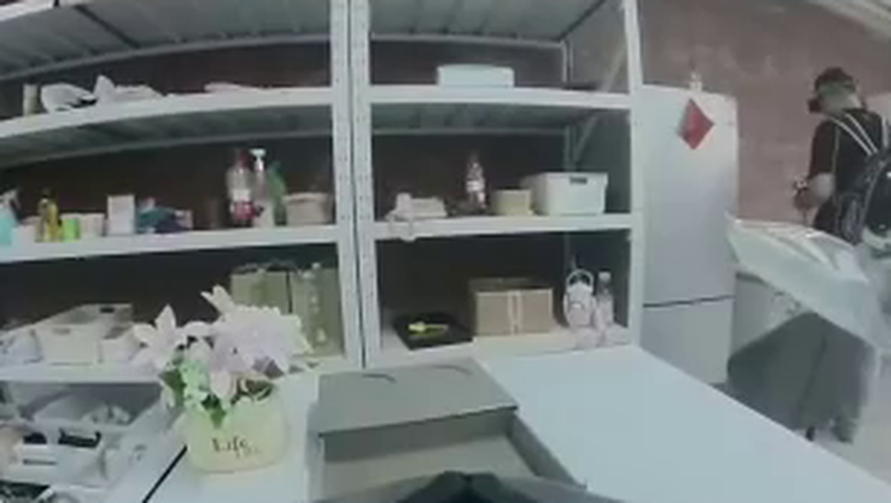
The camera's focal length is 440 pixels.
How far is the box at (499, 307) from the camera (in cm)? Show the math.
True size ≈ 28.5 cm
Edge pixels: (471, 307), (550, 307)
Size in the image = 550 - 471 = 79 px
Distance from the camera = focal length · true size / size in the image = 440 · 28.5 / 79 = 158.7 cm
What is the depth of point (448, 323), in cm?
164.7
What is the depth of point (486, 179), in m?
2.030
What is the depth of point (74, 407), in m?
1.338
